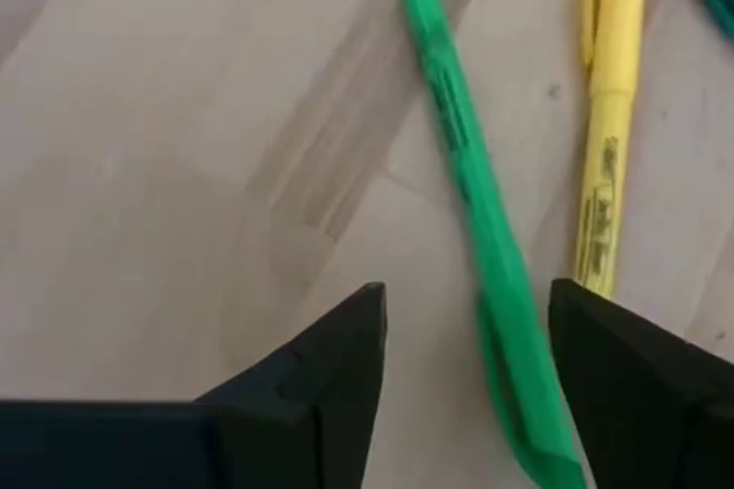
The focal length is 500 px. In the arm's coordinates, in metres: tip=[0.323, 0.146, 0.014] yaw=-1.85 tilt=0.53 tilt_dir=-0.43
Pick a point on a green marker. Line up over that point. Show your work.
Green marker: at (478, 236)
Going straight down, the gripper lands at: (449, 298)
Gap right in the image ≈ 0.006 m
Gap up in the image ≈ 0.015 m
Image right, in the arm's axes = (cos(yaw), sin(yaw)) = (cos(-1.85), sin(-1.85)) = (-0.276, -0.961)
Image up, in the arm's axes = (-sin(yaw), cos(yaw)) = (0.961, -0.276)
Move = gap right × image right + gap up × image up = 0.006 × (-0.276, -0.961) + 0.015 × (0.961, -0.276) = (0.013, -0.010) m
New position = tip + move = (0.323, 0.146) + (0.013, -0.010) = (0.336, 0.136) m
Distance to move = √(0.013² + (-0.010)²) = 0.016 m
Already lined up (within 0.02 m)? 0.016 < 0.02, so yes
